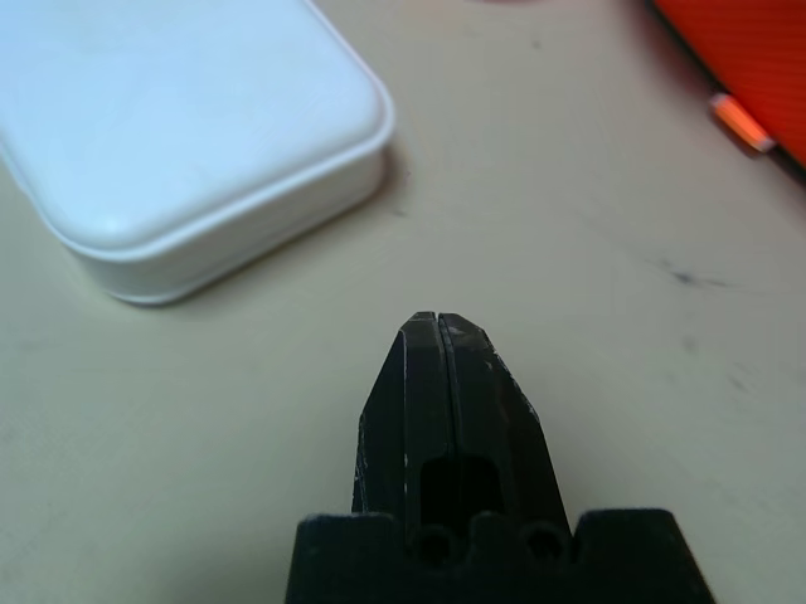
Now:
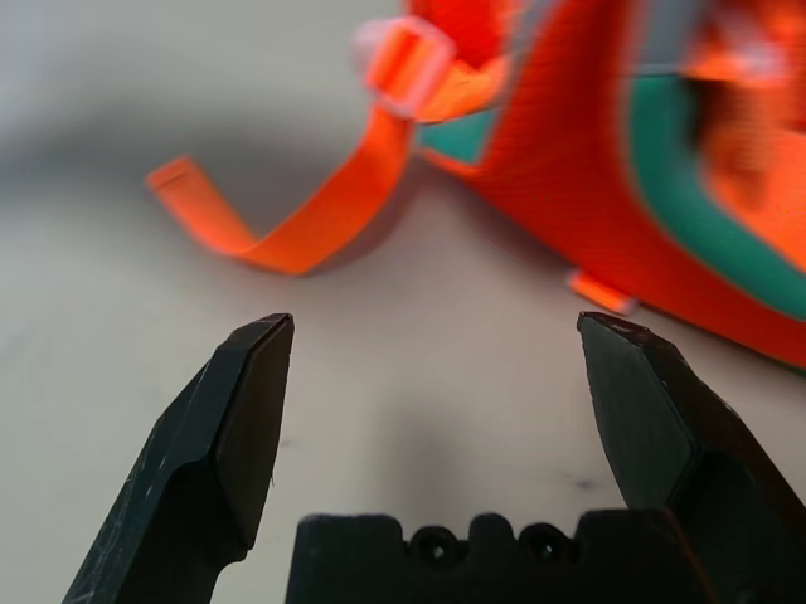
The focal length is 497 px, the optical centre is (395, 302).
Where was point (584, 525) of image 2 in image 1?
on the gripper
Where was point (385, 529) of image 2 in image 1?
on the gripper
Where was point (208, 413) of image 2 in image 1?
on the gripper
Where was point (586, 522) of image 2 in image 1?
on the gripper
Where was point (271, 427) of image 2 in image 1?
on the gripper
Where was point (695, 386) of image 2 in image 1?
on the gripper
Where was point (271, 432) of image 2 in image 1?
on the gripper
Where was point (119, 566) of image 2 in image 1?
on the gripper
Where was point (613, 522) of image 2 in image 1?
on the gripper
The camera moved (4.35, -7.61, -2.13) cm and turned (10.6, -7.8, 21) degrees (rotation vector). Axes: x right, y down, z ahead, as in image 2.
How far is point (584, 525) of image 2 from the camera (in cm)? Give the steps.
Same point in image 1: it moves with the camera, so can't triangulate
Estimated depth ≈ 6.3 cm
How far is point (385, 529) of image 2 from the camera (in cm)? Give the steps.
Same point in image 1: it moves with the camera, so can't triangulate
Estimated depth ≈ 6.5 cm
